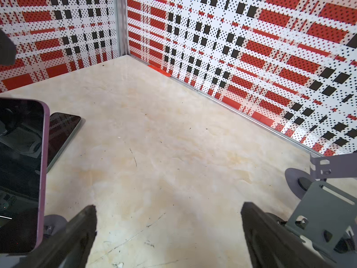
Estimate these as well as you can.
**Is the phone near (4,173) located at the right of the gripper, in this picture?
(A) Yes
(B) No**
(B)

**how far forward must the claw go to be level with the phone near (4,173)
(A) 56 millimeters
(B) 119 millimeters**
(A)

